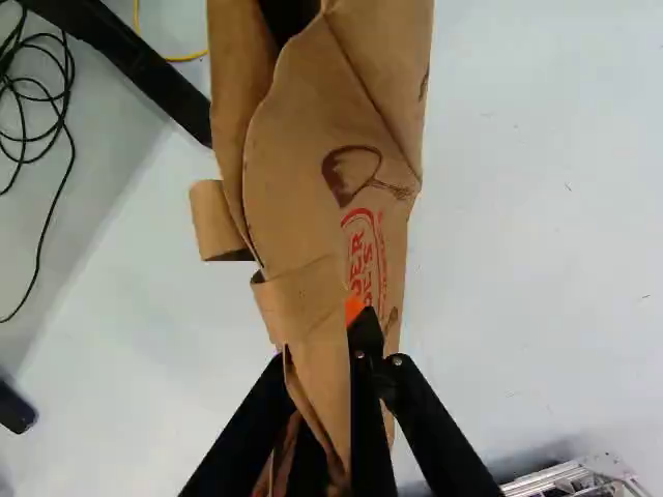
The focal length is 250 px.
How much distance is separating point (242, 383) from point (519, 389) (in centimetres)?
56.8

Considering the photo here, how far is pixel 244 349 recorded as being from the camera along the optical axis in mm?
521

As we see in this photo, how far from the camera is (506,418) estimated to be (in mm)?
495

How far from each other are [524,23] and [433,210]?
1.159 ft

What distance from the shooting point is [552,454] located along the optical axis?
19.47 inches

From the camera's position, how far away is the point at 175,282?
1.689 ft

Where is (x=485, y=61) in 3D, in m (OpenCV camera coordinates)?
(0.252, -0.341, 0.422)

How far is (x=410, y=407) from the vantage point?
0.347 feet

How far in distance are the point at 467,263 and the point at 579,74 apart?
380mm

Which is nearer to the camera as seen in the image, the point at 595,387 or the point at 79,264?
the point at 595,387

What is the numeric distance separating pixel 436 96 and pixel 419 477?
765 mm

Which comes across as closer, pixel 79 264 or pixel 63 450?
pixel 79 264

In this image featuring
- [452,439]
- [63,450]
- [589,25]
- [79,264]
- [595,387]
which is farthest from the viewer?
[63,450]

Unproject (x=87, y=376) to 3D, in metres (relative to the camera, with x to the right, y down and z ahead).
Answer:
(-0.589, 0.277, 0.561)

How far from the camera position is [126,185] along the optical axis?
499 mm

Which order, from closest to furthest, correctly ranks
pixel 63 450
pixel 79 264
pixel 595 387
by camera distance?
1. pixel 595 387
2. pixel 79 264
3. pixel 63 450

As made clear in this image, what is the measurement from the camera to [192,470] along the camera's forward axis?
570 millimetres

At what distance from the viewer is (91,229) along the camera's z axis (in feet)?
1.69

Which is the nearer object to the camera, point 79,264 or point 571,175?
point 571,175

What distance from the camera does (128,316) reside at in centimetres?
53.4

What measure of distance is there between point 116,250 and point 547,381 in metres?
0.92

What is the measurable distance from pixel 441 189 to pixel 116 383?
0.82 meters

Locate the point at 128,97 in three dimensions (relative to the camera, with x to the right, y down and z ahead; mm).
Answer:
(-415, -315, 477)
